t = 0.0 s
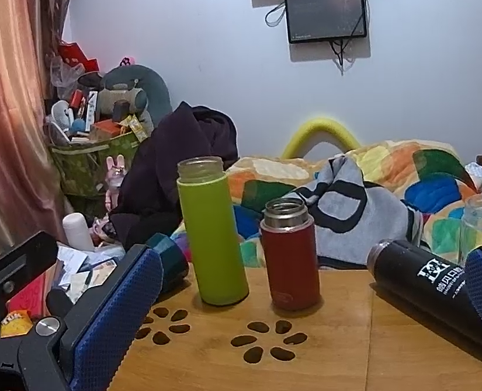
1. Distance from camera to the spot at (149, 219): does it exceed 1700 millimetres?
no
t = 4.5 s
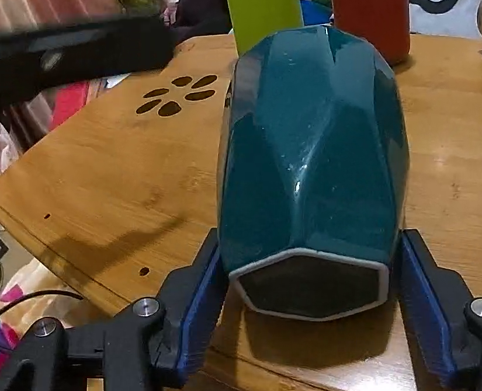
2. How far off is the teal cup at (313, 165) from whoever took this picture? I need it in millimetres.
90
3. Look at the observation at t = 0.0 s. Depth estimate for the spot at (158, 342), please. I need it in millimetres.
388
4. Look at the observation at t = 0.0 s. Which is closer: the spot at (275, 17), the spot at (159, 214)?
spot at (159, 214)
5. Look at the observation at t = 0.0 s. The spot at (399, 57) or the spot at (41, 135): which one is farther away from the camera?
spot at (41, 135)
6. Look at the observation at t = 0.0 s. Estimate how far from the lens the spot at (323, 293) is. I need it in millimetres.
437
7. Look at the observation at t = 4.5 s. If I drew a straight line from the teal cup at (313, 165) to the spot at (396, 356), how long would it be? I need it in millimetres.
67
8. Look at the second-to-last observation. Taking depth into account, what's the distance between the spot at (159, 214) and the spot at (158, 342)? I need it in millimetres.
649
